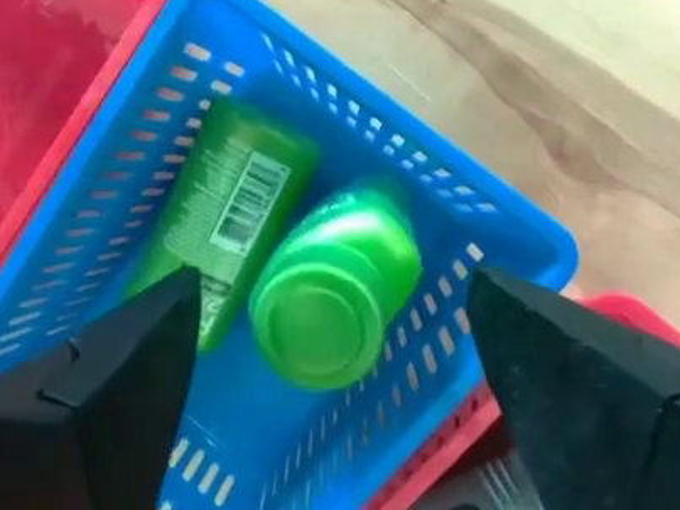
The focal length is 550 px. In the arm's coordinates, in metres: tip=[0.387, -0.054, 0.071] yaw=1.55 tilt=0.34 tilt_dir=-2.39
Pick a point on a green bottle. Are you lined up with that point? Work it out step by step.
Green bottle: pixel (340, 276)
Spot straight below the gripper: (348, 297)
Offset right in the image ≈ -0.001 m
Offset up in the image ≈ 0.005 m
Image right, in the arm's axes = (cos(yaw), sin(yaw)) = (cos(1.55), sin(1.55)) = (0.021, 1.000)
Image up, in the arm's axes = (-sin(yaw), cos(yaw)) = (-1.000, 0.021)
Move = offset right * image right + offset up * image up = -0.001 * (0.021, 1.000) + 0.005 * (-1.000, 0.021) = (-0.005, -0.001) m
New position = tip + move = (0.387, -0.054) + (-0.005, -0.001) = (0.382, -0.055) m
Distance to move = sqrt((-0.005)^2 + (-0.001)^2) = 0.005 m
Lined up (within 0.02 m)? 0.005 < 0.02, so yes
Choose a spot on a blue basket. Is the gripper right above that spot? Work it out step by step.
Blue basket: pixel (284, 448)
Spot straight below the gripper: (348, 297)
Offset right in the image ≈ -0.033 m
Offset up in the image ≈ -0.082 m
Image right, in the arm's axes = (cos(yaw), sin(yaw)) = (cos(1.55), sin(1.55)) = (0.021, 1.000)
Image up, in the arm's axes = (-sin(yaw), cos(yaw)) = (-1.000, 0.021)
Move = offset right * image right + offset up * image up = -0.033 * (0.021, 1.000) + (-0.082) * (-1.000, 0.021) = (0.081, -0.035) m
New position = tip + move = (0.387, -0.054) + (0.081, -0.035) = (0.468, -0.089) m
Distance to move = sqrt(0.081^2 + (-0.035)^2) = 0.088 m
Lined up (within 0.02 m)? 0.088 >= 0.02, so no
